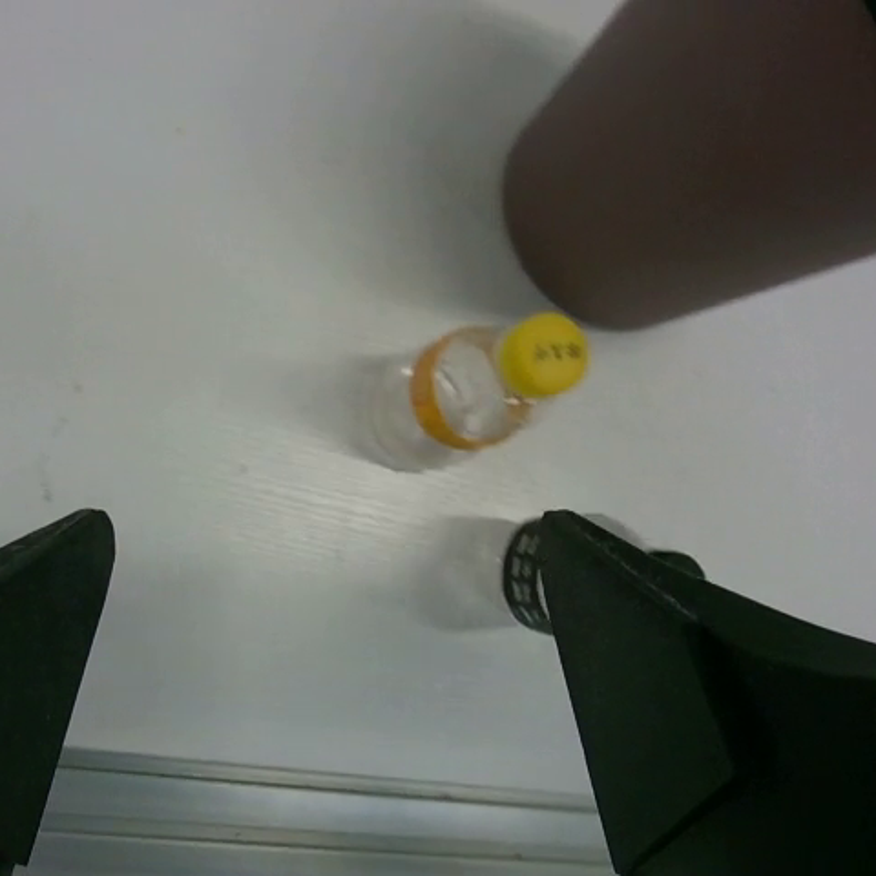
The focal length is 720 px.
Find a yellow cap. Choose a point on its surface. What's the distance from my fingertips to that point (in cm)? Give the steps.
Where the fingertips would meet: at (323, 526), depth: about 14.9 cm
Yellow cap: at (542, 347), depth: about 27.1 cm
Ahead = object depth - fingertip depth = 27.1 - 14.9 = 12.2 cm
Right of the fingertips: about 7.9 cm
Down from the fingertips: about -5.4 cm
Distance = sqrt(ahead^2 + right^2 + down^2) = sqrt(12.2^2 + 7.9^2 + (-5.4)^2) = 15.5 cm
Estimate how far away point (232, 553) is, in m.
0.367
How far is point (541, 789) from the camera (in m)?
0.398
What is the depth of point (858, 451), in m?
0.503
